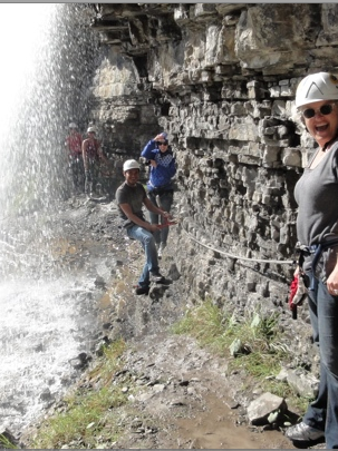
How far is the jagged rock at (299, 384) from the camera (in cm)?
376.5
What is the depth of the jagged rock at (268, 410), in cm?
363.5
